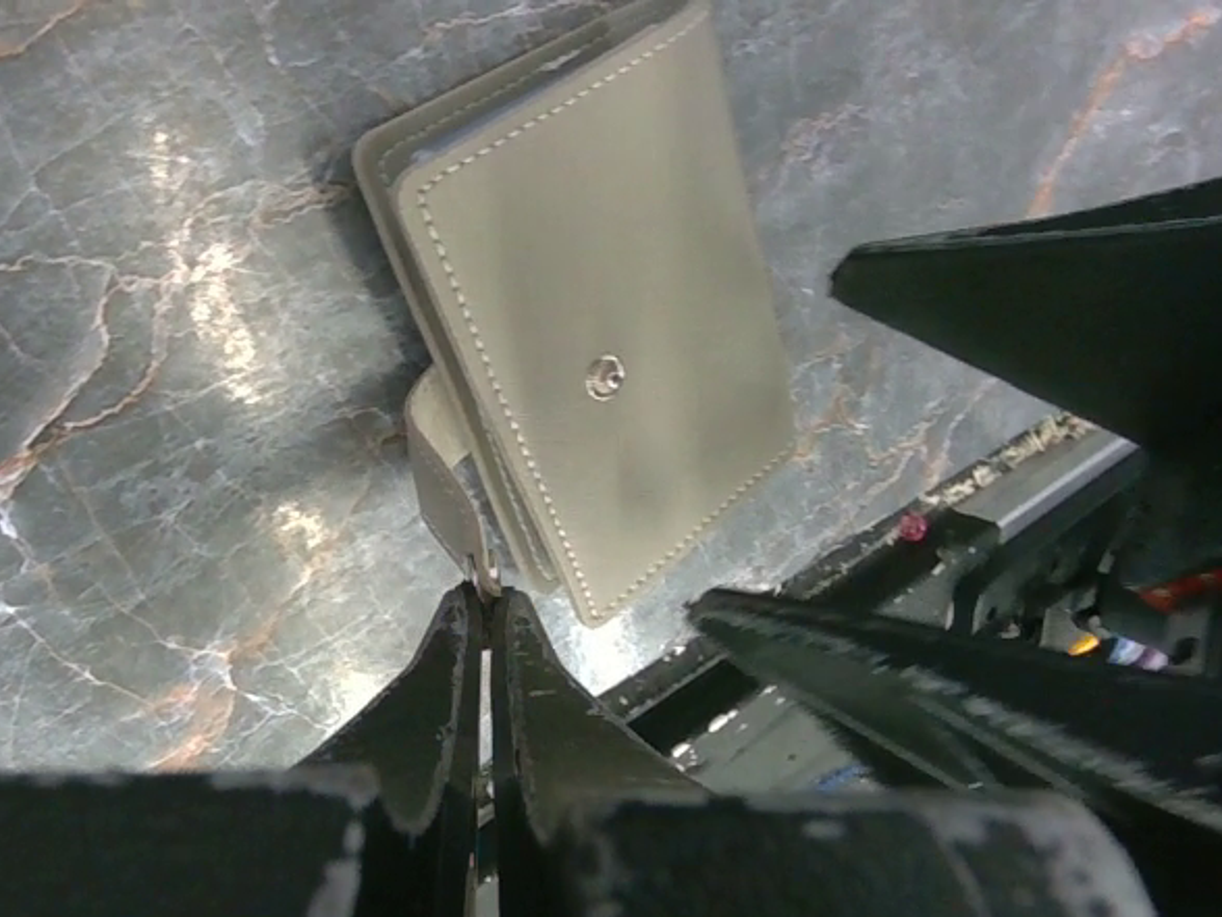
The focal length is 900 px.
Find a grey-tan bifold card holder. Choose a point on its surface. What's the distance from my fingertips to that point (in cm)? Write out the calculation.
Where the fingertips would meet: pixel (488, 614), depth: about 14.9 cm
Grey-tan bifold card holder: pixel (599, 404), depth: about 17.5 cm
Ahead = object depth - fingertip depth = 17.5 - 14.9 = 2.6 cm
Right of the fingertips: about 2.1 cm
Down from the fingertips: about -3.7 cm
Distance = sqrt(ahead^2 + right^2 + down^2) = sqrt(2.6^2 + 2.1^2 + (-3.7)^2) = 5.0 cm
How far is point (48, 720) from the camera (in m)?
0.156
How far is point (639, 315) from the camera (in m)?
0.173
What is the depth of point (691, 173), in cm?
16.9
